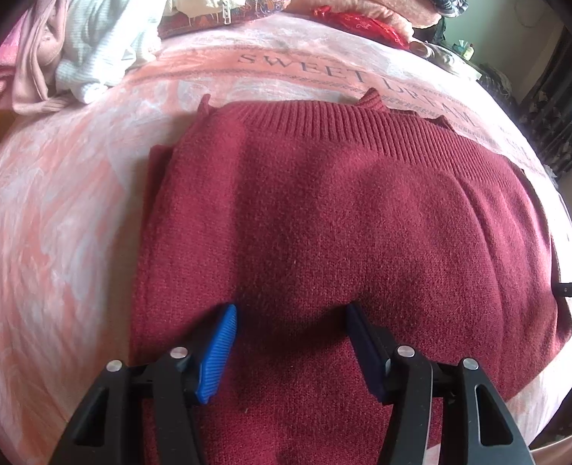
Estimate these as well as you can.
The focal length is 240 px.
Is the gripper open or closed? Open
How far is the surface at <234, 399> from me, looking through this camera? approx. 8.4 cm
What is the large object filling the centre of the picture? A dark red knit garment
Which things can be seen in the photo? A dark red knit garment, a pink and white patterned bed cover with lettering, black gripper fingers with blue on one, a pile of fabrics at the back, and a dark curtain.
is the surface at <116, 304> nearer to camera compared to the pink blanket near <99, 199>
True or false? true
Along the camera's optical axis, how much farther is the surface at <473, 307> than the surface at <232, 430>? approx. 3.2 cm
What's the camera depth reading for the dark red knit sweater near <348, 223>? approx. 12.3 cm
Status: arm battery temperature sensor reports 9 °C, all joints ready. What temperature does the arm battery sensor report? 9 °C
